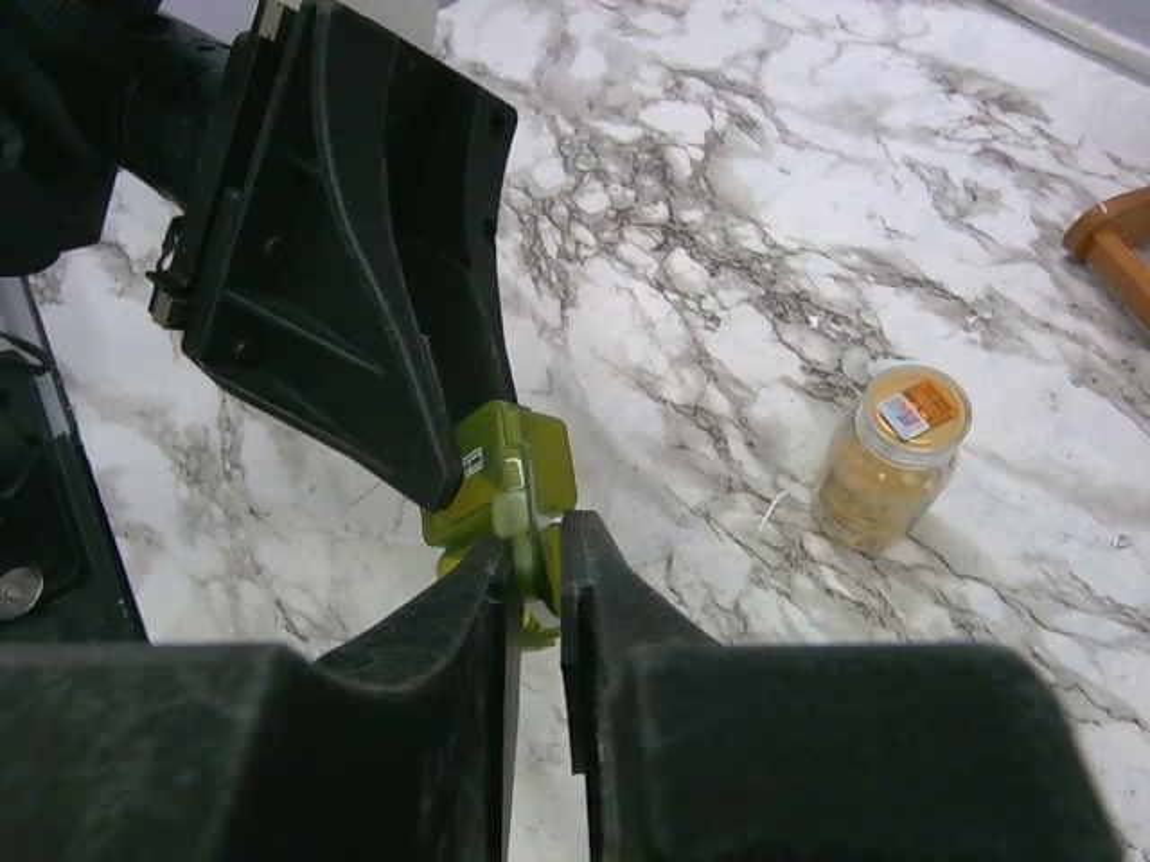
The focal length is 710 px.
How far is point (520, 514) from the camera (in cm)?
16.2
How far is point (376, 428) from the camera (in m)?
0.184
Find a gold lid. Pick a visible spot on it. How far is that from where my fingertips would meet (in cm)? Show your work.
Where the fingertips would meet: at (545, 521), depth: about 14.9 cm
Gold lid: at (944, 421), depth: about 26.3 cm
Forward = object depth - fingertip depth = 26.3 - 14.9 = 11.4 cm
Right of the fingertips: about 14.4 cm
Down from the fingertips: about -2.3 cm
Straight-line distance = sqrt(forward^2 + right^2 + down^2) = sqrt(11.4^2 + 14.4^2 + (-2.3)^2) = 18.5 cm
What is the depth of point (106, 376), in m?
0.458
